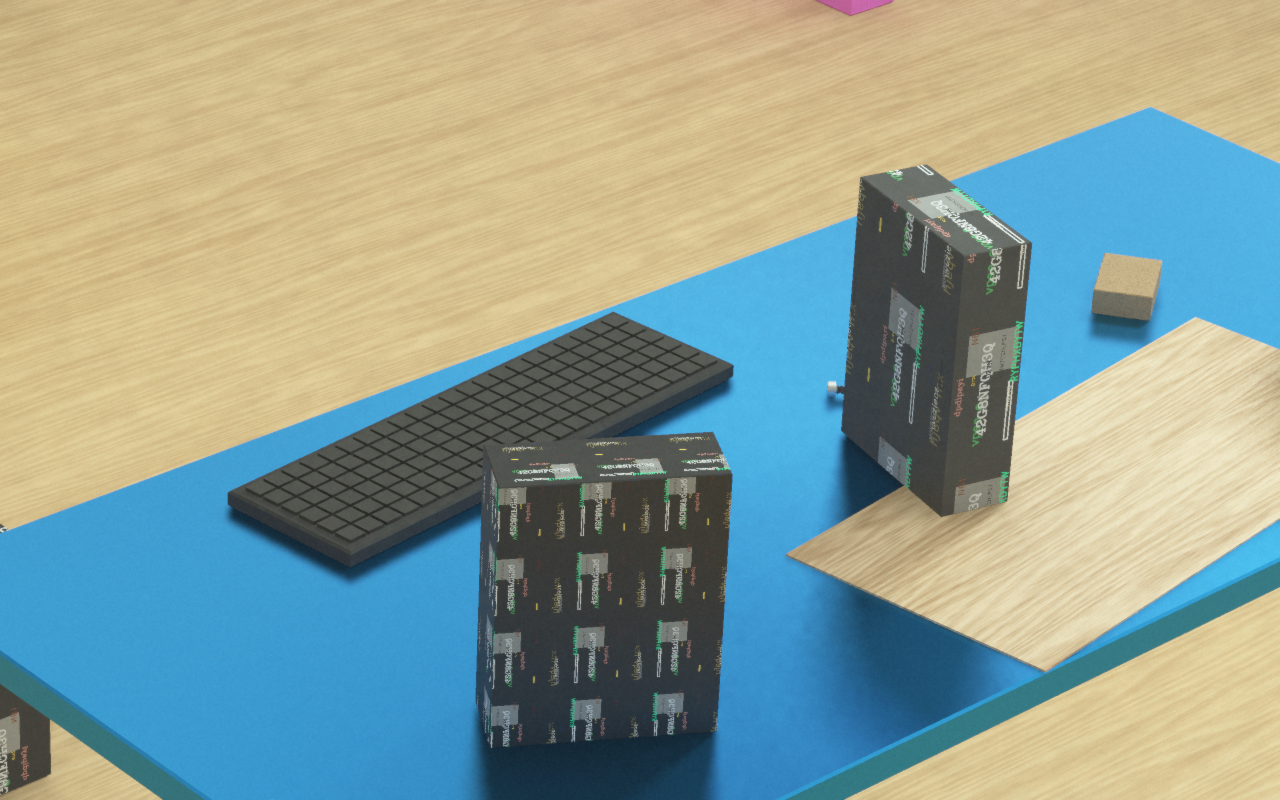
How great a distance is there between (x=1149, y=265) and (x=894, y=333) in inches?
16.64

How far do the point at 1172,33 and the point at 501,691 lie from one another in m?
3.539

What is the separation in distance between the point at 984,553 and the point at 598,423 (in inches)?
13.03

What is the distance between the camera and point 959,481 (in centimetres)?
324.4

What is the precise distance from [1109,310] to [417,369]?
5.883ft

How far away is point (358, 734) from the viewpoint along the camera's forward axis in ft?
9.681

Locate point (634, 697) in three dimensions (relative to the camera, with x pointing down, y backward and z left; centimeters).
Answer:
(20.4, -294.6, 0.4)

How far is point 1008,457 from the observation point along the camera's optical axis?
10.688 feet

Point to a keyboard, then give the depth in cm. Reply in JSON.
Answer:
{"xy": [451, 427], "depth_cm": 331.2}

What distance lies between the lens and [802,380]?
3.444 meters

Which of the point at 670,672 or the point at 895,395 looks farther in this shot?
the point at 895,395

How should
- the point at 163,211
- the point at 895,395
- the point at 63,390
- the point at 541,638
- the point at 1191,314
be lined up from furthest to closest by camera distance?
the point at 163,211 → the point at 63,390 → the point at 1191,314 → the point at 895,395 → the point at 541,638

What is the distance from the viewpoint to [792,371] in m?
3.457

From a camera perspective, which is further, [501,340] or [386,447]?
[501,340]

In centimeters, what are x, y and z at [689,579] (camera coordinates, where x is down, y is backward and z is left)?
(12.2, -291.0, -3.4)

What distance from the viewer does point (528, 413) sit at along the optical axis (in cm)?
333.8

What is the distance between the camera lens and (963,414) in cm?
321.7

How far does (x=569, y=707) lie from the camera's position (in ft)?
9.644
